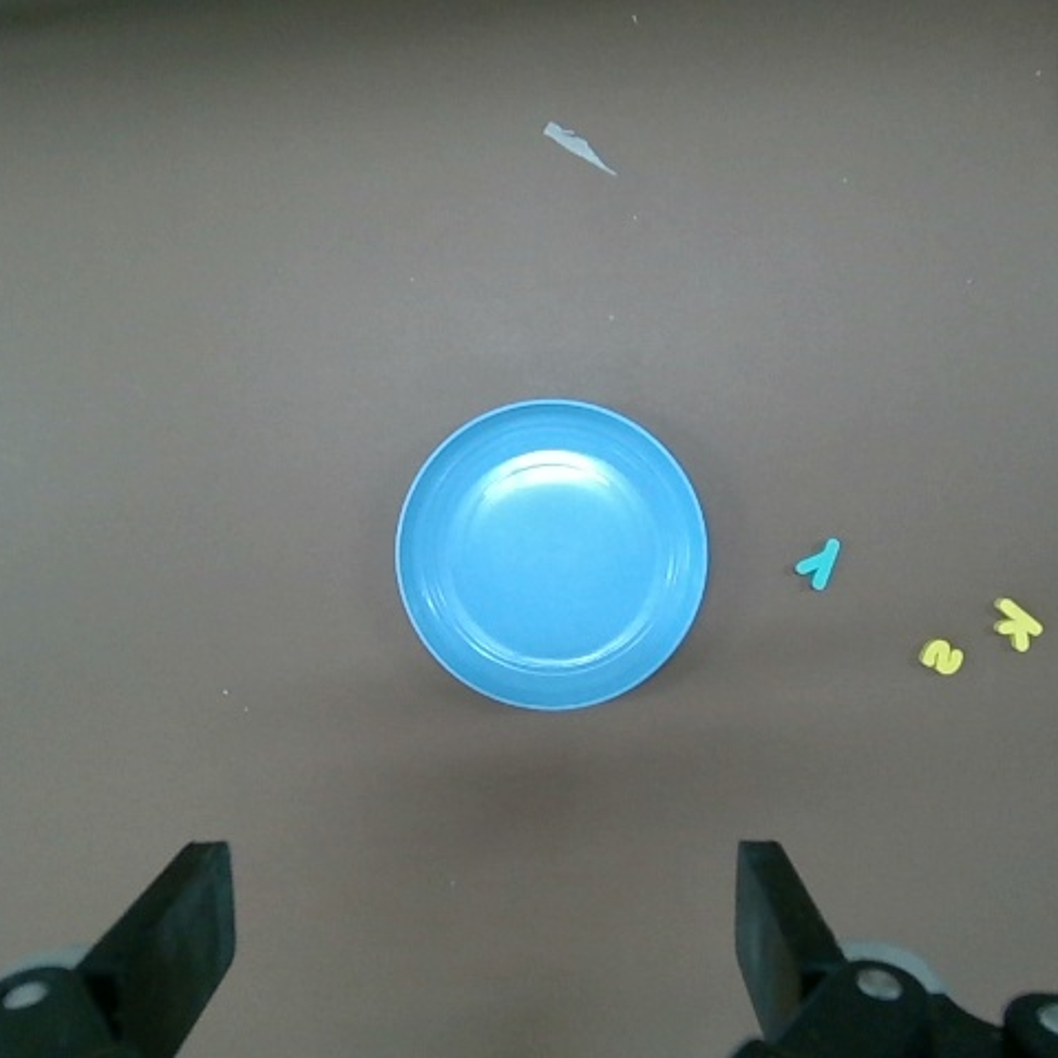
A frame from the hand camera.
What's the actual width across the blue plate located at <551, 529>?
About 19.7 cm
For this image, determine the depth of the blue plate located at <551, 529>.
About 55.8 cm
